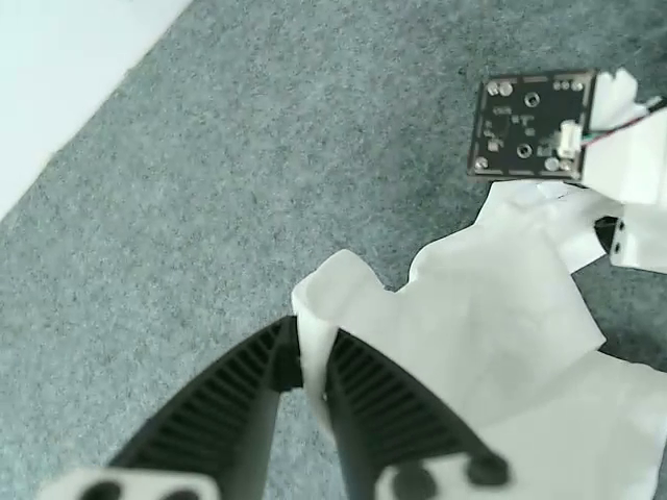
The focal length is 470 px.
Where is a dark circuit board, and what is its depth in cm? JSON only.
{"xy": [522, 114], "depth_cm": 16.6}
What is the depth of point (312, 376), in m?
0.123
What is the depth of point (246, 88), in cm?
38.4
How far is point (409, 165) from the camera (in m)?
0.328
